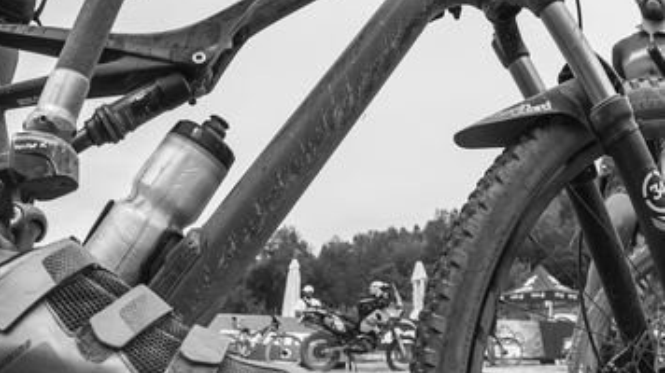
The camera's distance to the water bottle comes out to 40.1 inches.
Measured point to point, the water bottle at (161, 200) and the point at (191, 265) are 2.3 inches apart.
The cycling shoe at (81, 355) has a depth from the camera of 34.4 inches.
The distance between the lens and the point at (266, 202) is 40.2 inches.
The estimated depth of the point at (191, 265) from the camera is 39.4 inches.
